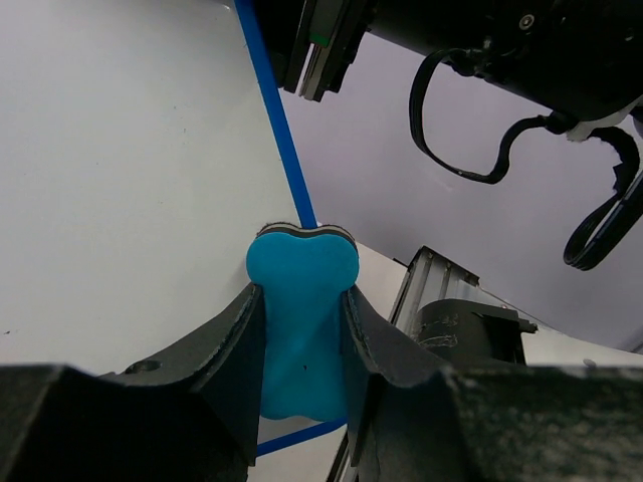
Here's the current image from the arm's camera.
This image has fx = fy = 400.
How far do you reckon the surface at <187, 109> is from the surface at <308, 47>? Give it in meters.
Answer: approx 0.047 meters
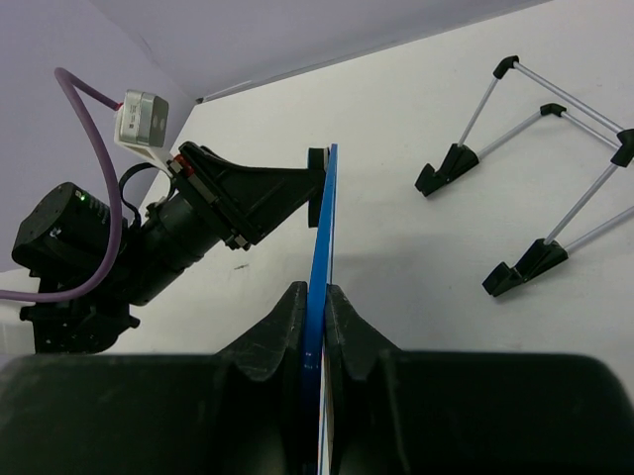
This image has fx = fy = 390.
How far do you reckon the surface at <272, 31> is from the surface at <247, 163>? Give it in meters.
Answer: approx 0.273 meters
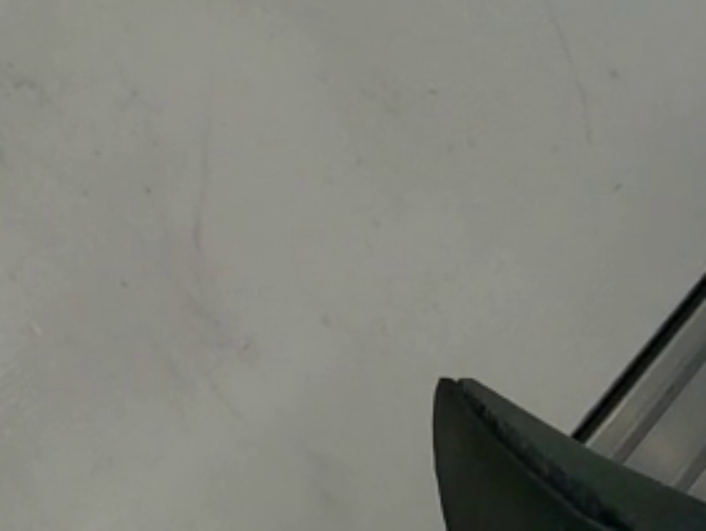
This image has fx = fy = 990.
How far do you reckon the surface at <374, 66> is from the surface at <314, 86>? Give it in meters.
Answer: approx 0.031 meters
